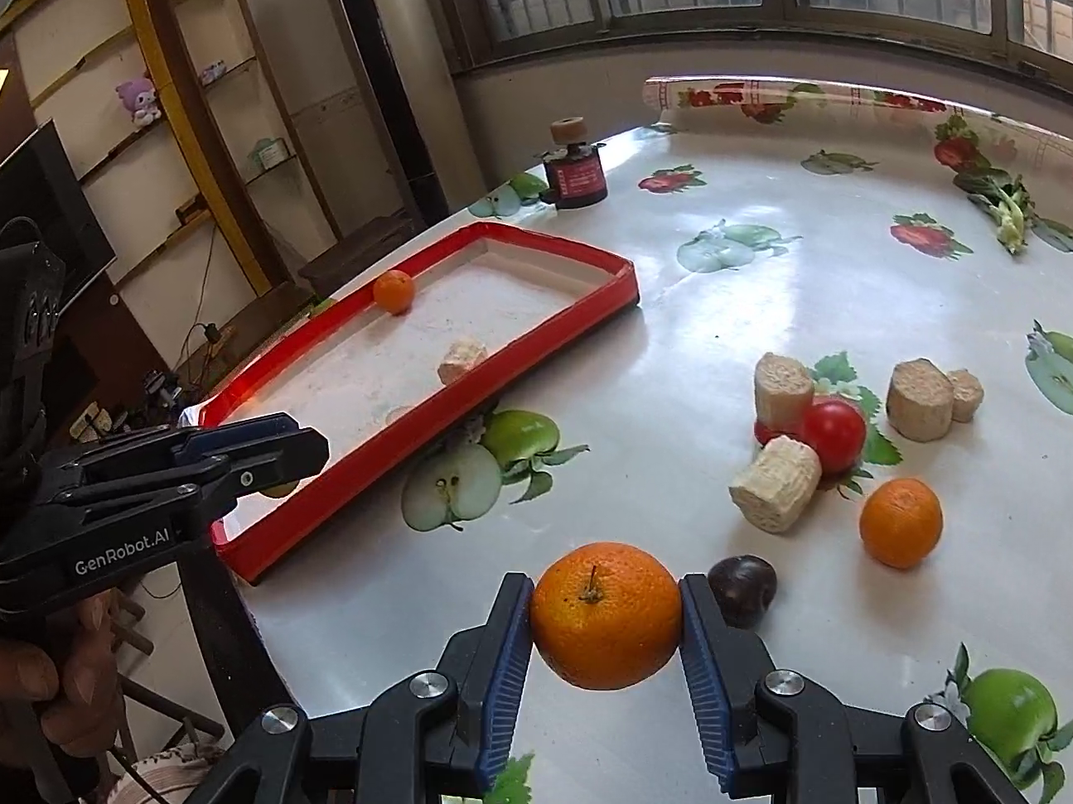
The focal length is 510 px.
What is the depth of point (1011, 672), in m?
0.14
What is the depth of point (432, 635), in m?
0.20
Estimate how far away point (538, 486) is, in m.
0.24
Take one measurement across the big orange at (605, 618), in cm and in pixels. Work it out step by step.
Actual size ≈ 3.4 cm
Edges: (605, 541), (605, 690)
Size in the image = 690 - 541 = 149 px
